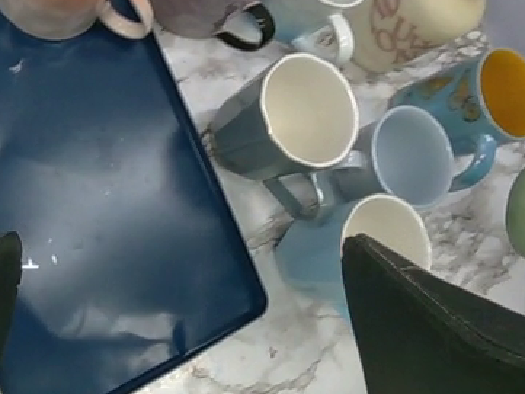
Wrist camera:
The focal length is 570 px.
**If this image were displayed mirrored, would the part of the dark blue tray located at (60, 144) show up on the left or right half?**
right

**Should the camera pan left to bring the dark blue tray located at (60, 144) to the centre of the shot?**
yes

